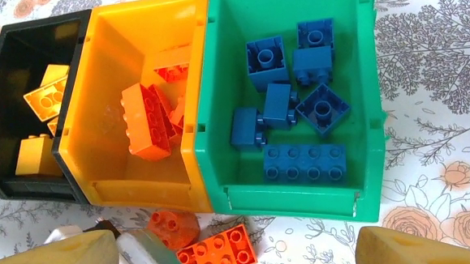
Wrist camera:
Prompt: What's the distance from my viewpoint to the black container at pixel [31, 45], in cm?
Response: 35.3 centimeters

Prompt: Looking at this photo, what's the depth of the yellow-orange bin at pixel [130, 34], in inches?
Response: 12.4 inches

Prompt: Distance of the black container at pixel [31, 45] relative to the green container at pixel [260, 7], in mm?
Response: 265 millimeters

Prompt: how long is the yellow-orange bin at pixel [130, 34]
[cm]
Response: 18.0 centimeters

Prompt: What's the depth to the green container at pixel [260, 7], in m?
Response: 0.265 meters

